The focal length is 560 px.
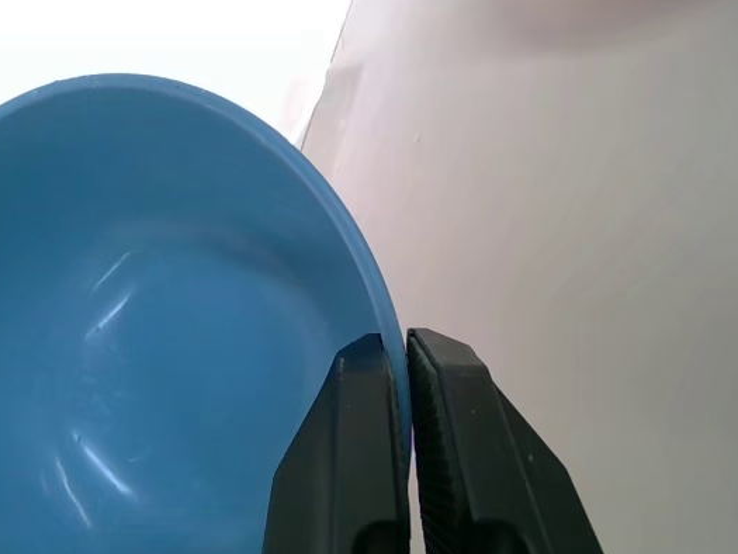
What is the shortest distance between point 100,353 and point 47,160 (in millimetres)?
55

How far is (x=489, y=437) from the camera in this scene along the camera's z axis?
68 mm

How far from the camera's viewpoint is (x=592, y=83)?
0.708 ft

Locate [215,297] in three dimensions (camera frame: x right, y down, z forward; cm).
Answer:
(-3.9, 0.5, 13.8)

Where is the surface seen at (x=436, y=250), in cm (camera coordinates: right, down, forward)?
(2.7, -1.0, 22.9)

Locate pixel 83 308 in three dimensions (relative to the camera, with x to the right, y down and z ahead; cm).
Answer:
(-7.7, 0.9, 14.7)

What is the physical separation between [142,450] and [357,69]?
0.23m

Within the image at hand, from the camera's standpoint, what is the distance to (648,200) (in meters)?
0.19

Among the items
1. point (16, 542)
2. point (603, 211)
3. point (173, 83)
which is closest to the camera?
point (173, 83)

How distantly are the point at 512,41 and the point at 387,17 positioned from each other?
86 millimetres

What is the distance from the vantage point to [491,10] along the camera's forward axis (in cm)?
25.8

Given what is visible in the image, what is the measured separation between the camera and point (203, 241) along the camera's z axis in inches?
5.37

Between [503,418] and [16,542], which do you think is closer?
[503,418]

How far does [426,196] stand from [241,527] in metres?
0.15

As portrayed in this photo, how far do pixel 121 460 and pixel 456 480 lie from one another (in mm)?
116

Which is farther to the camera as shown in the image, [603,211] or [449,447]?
[603,211]

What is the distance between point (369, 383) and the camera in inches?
2.92

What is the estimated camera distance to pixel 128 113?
0.334 ft

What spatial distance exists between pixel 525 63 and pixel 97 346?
0.20 meters

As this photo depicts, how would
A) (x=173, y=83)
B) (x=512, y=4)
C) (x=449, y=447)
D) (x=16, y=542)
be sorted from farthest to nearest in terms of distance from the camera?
1. (x=512, y=4)
2. (x=16, y=542)
3. (x=173, y=83)
4. (x=449, y=447)

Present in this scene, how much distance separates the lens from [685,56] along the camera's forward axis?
199 millimetres

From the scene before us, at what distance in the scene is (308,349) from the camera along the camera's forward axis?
0.425 feet

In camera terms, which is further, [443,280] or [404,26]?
[404,26]
